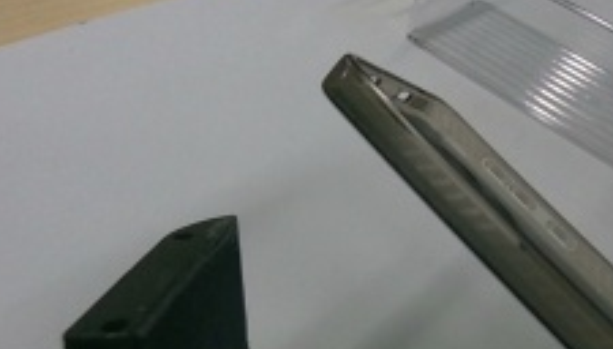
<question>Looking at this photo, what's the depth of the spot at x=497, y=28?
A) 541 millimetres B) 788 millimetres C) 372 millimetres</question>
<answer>C)</answer>
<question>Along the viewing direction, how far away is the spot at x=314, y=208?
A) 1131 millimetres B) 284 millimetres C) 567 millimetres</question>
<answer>B)</answer>
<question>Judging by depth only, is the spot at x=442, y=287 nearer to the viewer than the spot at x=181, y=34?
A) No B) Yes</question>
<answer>B)</answer>
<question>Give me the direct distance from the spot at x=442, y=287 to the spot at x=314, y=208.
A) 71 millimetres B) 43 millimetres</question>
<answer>A)</answer>
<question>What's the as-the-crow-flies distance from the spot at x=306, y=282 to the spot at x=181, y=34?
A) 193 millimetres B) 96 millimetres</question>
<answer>A)</answer>
